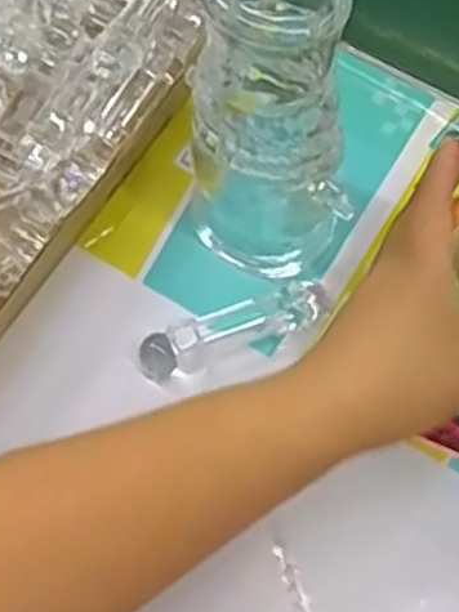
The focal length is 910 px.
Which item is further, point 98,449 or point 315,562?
point 315,562

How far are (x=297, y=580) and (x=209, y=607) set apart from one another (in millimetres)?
41

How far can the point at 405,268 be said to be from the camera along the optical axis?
1.237 feet

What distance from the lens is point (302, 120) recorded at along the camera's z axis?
14.14 inches

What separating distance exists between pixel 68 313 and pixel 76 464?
0.471 feet

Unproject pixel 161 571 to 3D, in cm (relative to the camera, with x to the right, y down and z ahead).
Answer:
(-2.6, 10.1, 34.6)

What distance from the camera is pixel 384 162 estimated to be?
492 millimetres

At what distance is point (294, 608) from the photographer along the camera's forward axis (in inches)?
16.00

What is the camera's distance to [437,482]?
0.426 metres

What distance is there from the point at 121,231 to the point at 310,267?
0.101 m

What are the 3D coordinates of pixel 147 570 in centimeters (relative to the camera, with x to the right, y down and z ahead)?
(-3.1, 10.0, 34.4)

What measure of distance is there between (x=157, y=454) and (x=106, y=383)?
0.421 feet

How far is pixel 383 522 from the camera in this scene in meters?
0.421

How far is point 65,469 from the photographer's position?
12.89 inches

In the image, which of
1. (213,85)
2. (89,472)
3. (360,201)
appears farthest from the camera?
(360,201)

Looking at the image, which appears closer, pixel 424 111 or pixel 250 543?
pixel 250 543

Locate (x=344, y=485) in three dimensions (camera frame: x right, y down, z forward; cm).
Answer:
(5.4, 8.4, 42.6)

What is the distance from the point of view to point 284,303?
0.441 meters

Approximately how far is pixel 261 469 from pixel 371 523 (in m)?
0.100

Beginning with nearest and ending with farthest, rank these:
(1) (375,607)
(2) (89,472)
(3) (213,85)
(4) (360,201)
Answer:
(2) (89,472), (3) (213,85), (1) (375,607), (4) (360,201)

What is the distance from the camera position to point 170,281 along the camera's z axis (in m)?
0.467

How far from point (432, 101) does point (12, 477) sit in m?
0.315

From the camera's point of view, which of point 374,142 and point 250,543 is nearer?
point 250,543
